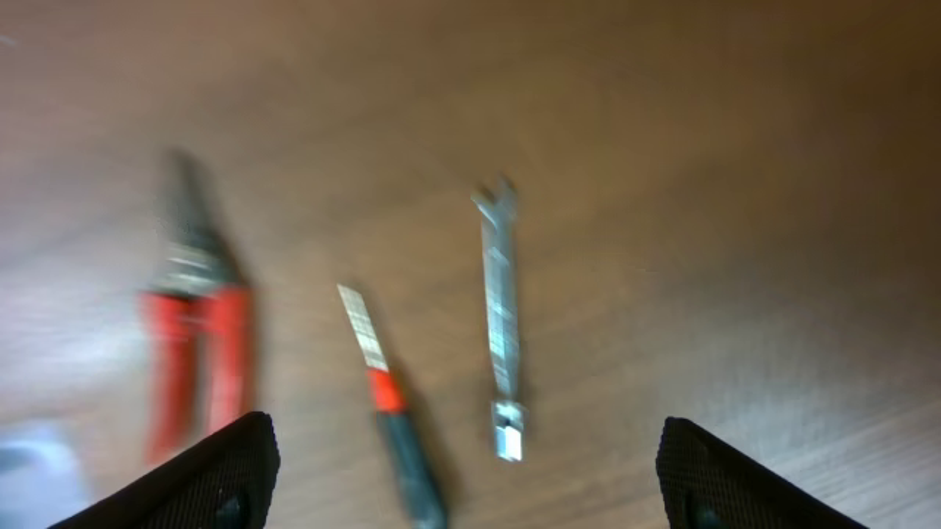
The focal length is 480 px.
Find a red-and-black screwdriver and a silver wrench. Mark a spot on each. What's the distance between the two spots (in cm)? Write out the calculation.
Red-and-black screwdriver: at (391, 415), depth ≈ 25.5 cm
Silver wrench: at (500, 335), depth ≈ 26.6 cm
Offset in the image plane ≈ 7.2 cm
Depth offset = 26.6 - 25.5 = 1.1 cm
Distance = √(offset in the image plane² + depth offset²) = √(7.2² + 1.1²) = 7.3 cm
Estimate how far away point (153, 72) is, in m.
0.27
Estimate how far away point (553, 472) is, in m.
0.27
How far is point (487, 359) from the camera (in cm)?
26.7
